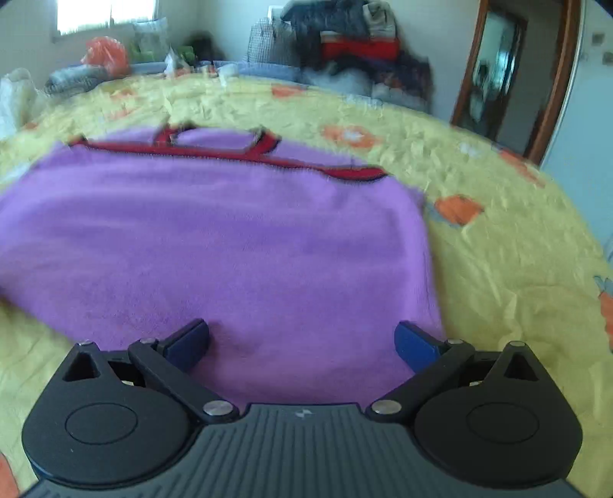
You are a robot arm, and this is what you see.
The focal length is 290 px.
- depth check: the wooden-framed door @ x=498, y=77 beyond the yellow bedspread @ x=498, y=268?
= Yes
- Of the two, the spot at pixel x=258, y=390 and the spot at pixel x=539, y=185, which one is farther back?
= spot at pixel x=539, y=185
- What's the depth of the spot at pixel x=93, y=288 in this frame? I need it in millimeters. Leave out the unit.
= 153
